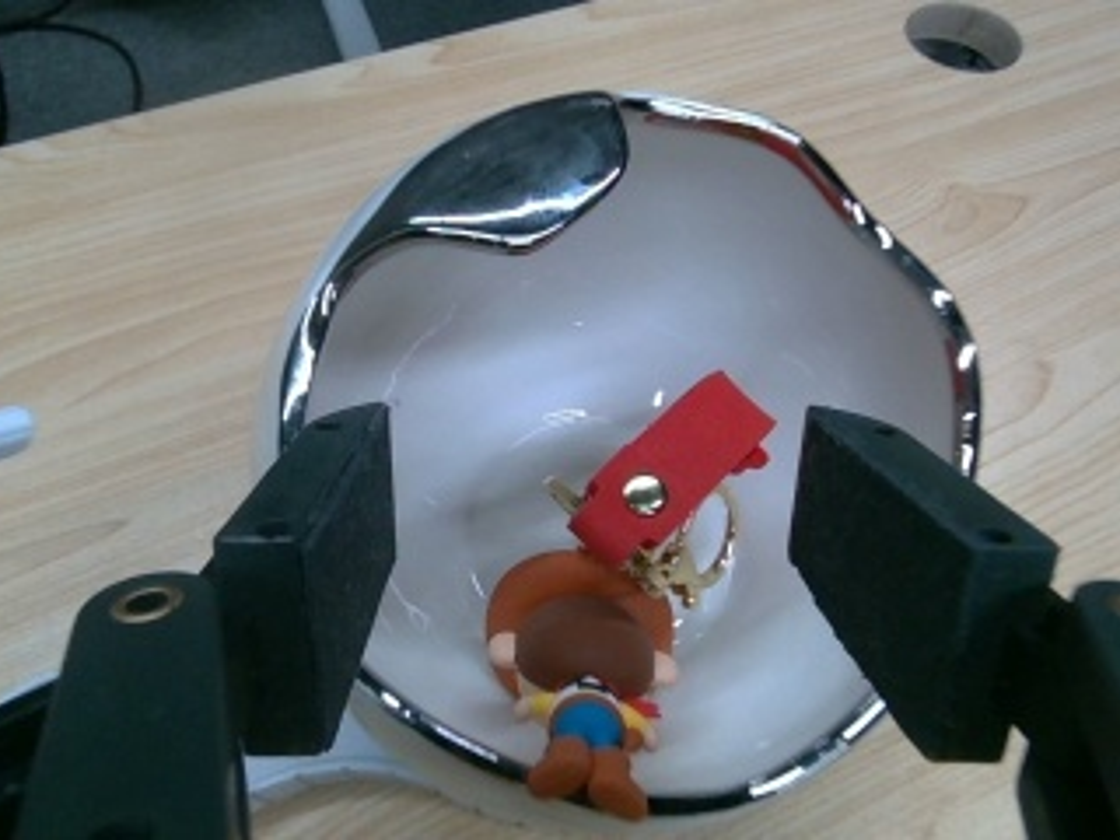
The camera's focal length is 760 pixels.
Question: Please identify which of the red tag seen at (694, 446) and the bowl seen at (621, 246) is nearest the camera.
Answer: The red tag.

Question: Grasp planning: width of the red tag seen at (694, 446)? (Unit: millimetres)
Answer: Around 16 millimetres.

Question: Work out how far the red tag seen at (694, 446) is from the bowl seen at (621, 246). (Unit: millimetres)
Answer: Around 54 millimetres.

